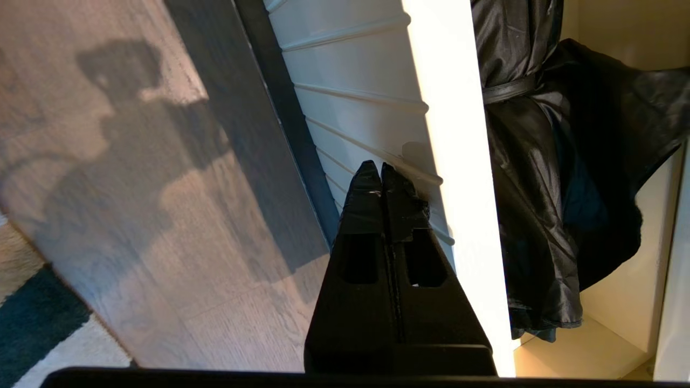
What's the depth to the spot at (21, 343) (m)? Number only.
Answer:
0.449
Compute the depth of the spot at (238, 51) in camera coordinates. I need it in m. Number only.
Answer:
0.442
Give the range difference of the spot at (257, 300) relative to the spot at (55, 100). I need it in m. Number only.
Answer:
0.174
Say whether the spot at (242, 350) is located less than 1.3 metres from the camera that shot this. True or false?
Answer:
True
What distance is the spot at (76, 111) from the camera at (m)? Number only.
Answer:
0.400
